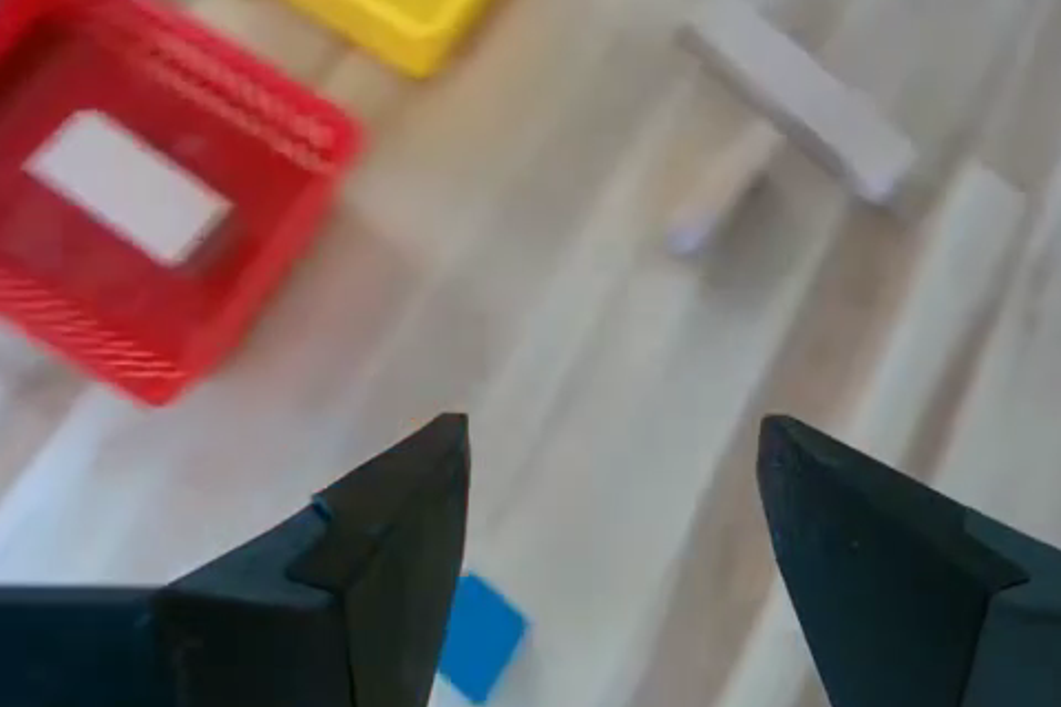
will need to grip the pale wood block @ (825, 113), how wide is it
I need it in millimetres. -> I'd say 34 mm.
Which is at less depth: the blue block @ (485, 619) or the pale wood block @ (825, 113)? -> It's the blue block.
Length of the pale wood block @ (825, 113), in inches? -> Looks like 4.7 in.
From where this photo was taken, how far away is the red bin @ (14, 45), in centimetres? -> The camera is 26.9 cm from the red bin @ (14, 45).
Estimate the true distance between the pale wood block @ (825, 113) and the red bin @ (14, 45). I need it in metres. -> Around 0.333 m, point to point.
